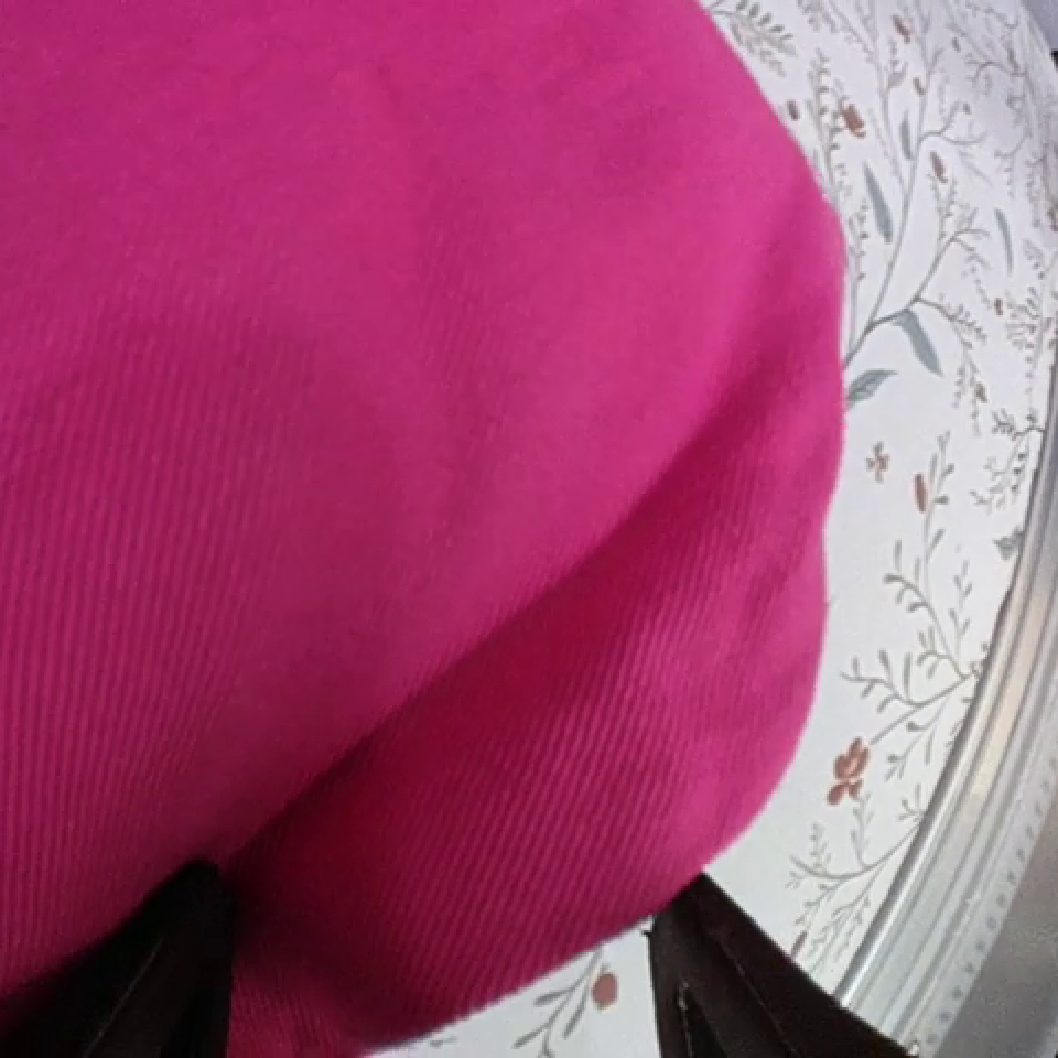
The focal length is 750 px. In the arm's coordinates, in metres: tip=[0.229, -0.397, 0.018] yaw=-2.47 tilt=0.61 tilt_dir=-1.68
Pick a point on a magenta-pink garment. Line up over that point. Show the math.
Magenta-pink garment: pixel (292, 441)
Spot straight below the gripper: (439, 899)
Error right in the picture ≈ -0.017 m
Error up in the picture ≈ 0.061 m
Picture right, in the arm's axes = (cos(yaw), sin(yaw)) = (cos(-2.47), sin(-2.47)) = (-0.783, -0.622)
Picture up, in the arm's axes = (-sin(yaw), cos(yaw)) = (0.622, -0.783)
Move = error right × picture right + error up × picture up = -0.017 × (-0.783, -0.622) + 0.061 × (0.622, -0.783) = (0.051, -0.037) m
Target = tip + move = (0.229, -0.397) + (0.051, -0.037) = (0.280, -0.434) m
Distance to move = √(0.051² + (-0.037)²) = 0.063 m
Lined up before the move (within 0.02 m)? 0.063 ≥ 0.02, so no
